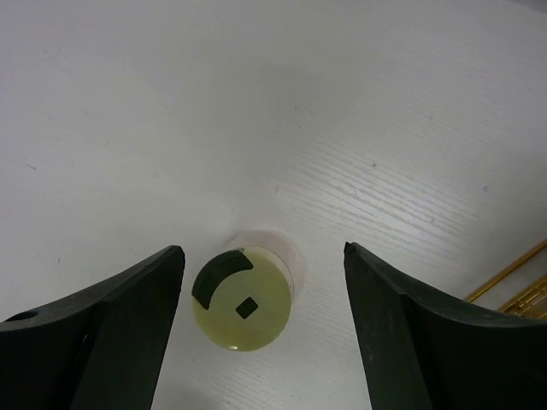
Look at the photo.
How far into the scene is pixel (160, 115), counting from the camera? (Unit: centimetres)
Roughly 27.3 cm

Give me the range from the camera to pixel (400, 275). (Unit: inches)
Roughly 4.1 in

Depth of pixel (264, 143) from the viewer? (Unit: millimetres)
Roughly 266 mm

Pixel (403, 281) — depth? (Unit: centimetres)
Roughly 9.8 cm

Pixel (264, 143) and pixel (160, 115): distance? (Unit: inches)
Roughly 3.5 in

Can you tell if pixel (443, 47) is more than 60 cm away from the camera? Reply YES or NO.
NO

